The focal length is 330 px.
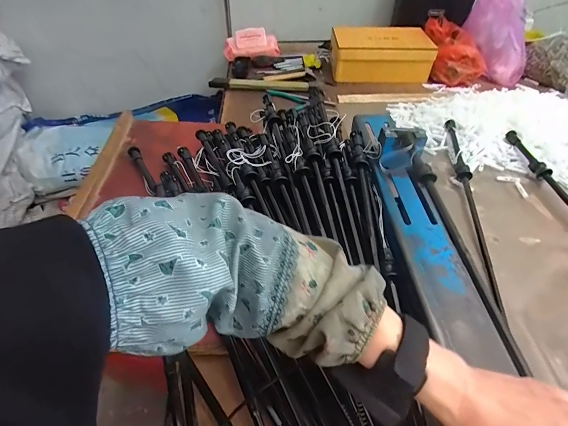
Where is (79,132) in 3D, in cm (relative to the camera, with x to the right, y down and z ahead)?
(-86.3, -34.0, 138.8)

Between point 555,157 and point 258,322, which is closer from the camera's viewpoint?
point 258,322

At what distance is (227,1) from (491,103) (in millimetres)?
873

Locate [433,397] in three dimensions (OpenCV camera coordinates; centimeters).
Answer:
(10.7, 13.1, 23.5)

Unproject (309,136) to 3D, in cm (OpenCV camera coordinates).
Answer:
(4.5, -13.9, 59.6)

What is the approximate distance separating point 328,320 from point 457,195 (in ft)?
1.736

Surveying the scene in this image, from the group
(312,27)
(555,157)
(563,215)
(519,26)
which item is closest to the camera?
(563,215)

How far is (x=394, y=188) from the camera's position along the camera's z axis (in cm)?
55.0

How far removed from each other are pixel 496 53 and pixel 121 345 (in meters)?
1.168

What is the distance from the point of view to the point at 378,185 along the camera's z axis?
547 mm

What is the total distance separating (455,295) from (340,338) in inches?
9.37

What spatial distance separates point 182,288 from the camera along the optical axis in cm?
19.2

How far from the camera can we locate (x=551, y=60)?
3.006ft

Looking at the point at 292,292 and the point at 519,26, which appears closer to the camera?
the point at 292,292

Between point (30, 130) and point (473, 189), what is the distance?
151.6 centimetres

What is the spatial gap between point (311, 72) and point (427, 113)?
15.08 inches

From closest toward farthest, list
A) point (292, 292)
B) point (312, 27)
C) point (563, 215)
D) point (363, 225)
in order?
point (292, 292)
point (363, 225)
point (563, 215)
point (312, 27)

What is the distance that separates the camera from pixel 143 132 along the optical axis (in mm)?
739

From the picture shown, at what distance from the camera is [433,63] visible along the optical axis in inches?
37.31

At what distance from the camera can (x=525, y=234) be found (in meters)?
0.585

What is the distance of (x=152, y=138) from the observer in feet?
2.454

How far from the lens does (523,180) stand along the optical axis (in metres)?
0.672

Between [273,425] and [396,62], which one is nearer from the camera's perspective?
[273,425]
